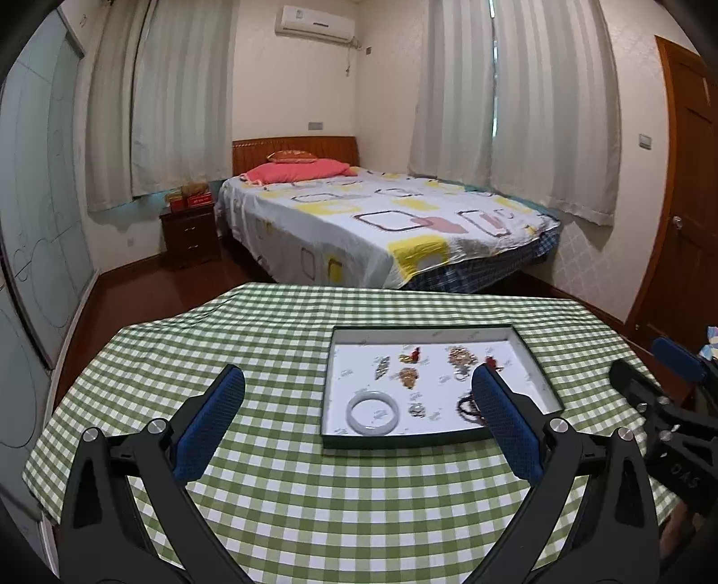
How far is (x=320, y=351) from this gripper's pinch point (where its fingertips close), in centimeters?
33.6

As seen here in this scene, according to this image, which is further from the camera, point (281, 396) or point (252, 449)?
point (281, 396)

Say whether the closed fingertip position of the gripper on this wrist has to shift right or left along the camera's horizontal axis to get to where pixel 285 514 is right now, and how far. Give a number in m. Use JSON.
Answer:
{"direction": "left", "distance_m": 0.078}

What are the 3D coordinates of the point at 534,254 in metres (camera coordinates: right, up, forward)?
(0.986, 0.202, 1.330)

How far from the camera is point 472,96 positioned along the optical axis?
152.1 cm

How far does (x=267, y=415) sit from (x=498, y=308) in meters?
0.55

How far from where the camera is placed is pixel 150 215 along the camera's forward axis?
72.07 inches

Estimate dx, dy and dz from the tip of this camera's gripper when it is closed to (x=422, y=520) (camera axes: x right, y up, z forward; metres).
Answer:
(0.066, -0.205, 0.078)

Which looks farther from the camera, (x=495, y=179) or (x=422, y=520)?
(x=495, y=179)

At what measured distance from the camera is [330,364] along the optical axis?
0.40 m

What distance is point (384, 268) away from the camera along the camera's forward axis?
696 millimetres

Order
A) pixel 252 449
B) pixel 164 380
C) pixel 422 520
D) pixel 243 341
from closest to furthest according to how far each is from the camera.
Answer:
pixel 422 520
pixel 252 449
pixel 164 380
pixel 243 341

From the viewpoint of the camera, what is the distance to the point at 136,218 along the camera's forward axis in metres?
1.76

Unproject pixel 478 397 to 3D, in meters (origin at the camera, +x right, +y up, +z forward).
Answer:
(0.049, -0.044, 0.100)

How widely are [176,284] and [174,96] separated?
5.169 ft

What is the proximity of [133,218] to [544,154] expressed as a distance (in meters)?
3.14

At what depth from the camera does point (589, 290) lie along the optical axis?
1.37 m

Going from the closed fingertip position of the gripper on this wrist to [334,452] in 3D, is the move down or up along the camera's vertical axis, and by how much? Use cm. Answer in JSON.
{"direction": "down", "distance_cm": 15.9}

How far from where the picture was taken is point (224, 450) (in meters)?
0.27

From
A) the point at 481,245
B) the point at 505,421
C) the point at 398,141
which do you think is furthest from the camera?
the point at 398,141

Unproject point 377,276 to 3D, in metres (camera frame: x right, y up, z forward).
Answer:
(0.046, 0.036, 0.718)

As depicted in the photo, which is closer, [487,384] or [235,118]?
[487,384]

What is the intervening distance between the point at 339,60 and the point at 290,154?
1.42 metres

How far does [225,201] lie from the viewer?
196.9 centimetres

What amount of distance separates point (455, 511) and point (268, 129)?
2858 mm

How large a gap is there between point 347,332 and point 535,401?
0.33 meters

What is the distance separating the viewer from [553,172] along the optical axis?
4.187 ft
